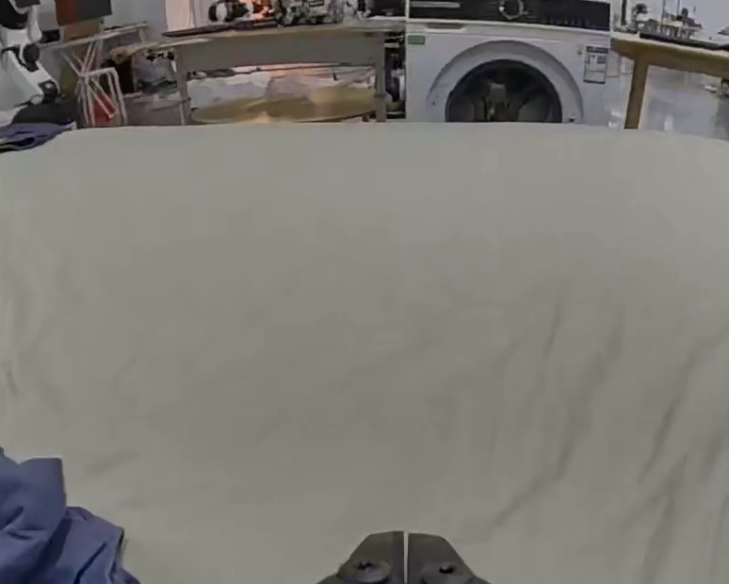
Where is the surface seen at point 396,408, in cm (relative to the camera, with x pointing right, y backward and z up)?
(2.1, -35.1, -7.7)

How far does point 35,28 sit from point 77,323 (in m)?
4.08

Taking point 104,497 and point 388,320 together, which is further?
point 388,320

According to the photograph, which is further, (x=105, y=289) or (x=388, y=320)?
(x=105, y=289)

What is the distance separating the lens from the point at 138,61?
211.85 inches

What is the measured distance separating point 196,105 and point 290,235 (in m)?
1.76

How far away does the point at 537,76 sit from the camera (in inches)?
55.52

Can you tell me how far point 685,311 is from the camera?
42.4 centimetres

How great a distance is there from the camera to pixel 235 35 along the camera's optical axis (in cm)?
155.1

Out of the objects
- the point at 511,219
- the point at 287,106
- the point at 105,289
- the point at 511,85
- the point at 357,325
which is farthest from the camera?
the point at 287,106

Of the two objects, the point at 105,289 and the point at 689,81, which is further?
the point at 689,81

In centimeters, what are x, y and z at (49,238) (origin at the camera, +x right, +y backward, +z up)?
(-40.2, -61.0, 6.9)

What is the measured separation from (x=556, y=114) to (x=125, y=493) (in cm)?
151.1

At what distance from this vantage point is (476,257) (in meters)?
0.53

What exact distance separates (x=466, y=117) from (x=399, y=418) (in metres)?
1.35

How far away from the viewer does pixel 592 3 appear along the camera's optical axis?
1258mm

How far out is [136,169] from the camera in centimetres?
84.2

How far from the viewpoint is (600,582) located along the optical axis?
0.745ft

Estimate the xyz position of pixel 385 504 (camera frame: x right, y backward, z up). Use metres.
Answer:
(0.011, -0.284, -0.119)

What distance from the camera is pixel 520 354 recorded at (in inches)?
15.41

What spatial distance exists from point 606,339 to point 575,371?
5.2cm

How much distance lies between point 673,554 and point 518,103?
145.3 centimetres

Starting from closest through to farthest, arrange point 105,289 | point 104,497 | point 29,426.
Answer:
point 104,497
point 29,426
point 105,289
